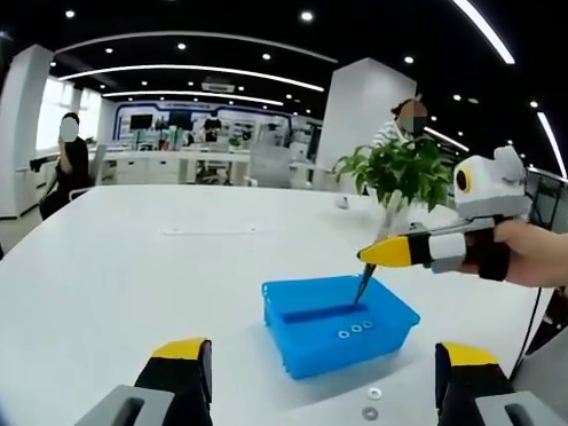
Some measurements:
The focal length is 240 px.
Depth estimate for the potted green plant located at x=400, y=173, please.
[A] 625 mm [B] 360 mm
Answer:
A
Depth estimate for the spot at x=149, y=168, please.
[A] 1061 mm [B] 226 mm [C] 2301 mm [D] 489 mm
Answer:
C
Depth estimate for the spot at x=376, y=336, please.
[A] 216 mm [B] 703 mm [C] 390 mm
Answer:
A
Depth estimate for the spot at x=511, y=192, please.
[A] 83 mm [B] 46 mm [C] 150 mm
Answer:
C
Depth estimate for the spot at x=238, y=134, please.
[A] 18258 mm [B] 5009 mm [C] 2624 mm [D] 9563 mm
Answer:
B
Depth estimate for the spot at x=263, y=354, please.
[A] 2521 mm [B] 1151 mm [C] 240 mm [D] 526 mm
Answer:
C
